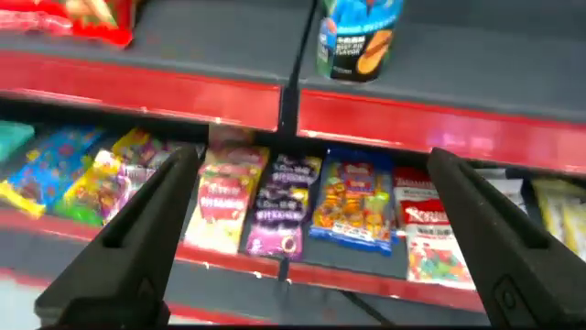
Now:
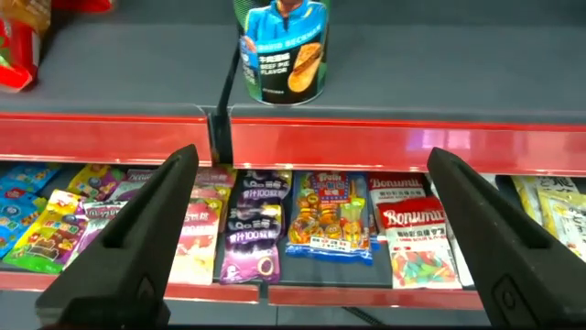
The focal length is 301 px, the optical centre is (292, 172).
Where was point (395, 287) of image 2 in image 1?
[409, 280]
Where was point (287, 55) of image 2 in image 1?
[363, 38]
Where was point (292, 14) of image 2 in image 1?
[375, 2]
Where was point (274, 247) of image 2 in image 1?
[298, 228]
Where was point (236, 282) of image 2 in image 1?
[260, 255]
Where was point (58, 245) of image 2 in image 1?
[100, 199]
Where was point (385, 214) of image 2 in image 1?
[407, 210]
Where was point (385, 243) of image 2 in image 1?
[404, 238]
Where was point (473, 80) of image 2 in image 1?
[521, 81]
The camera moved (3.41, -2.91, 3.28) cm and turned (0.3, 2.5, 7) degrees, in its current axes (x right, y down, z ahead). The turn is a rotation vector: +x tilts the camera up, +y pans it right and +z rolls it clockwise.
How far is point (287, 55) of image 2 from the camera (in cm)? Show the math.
In image 1: (363, 38)
Lens distortion: small
Corrected for the turn = (363, 38) rotated by (-0.3, -2.5, -7) degrees = (333, 34)
Disparity in x = 333 − 287 = 46 px
Pixels from centre = 333 − 292 = 41 px
Depth = (focal length × move right − pixels from centre × move ahead) ÷ disparity = (301 × 3.41 − 41 × 3.28) ÷ 46 = (1026.41 − 134.48) ÷ 46 = 891.93 ÷ 46 = 19.4 cm
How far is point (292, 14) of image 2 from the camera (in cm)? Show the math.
In image 1: (375, 2)
Lens distortion: small
Corrected for the turn = (375, 2) rotated by (-0.3, -2.5, -7) degrees = (340, -2)
Disparity in x = 340 − 292 = 48 px
Pixels from centre = 340 − 292 = 48 px
Depth = (focal length × move right − pixels from centre × move ahead) ÷ disparity = (301 × 3.41 − 48 × 3.28) ÷ 48 = (1026.41 − 157.44) ÷ 48 = 868.97 ÷ 48 = 18.1 cm
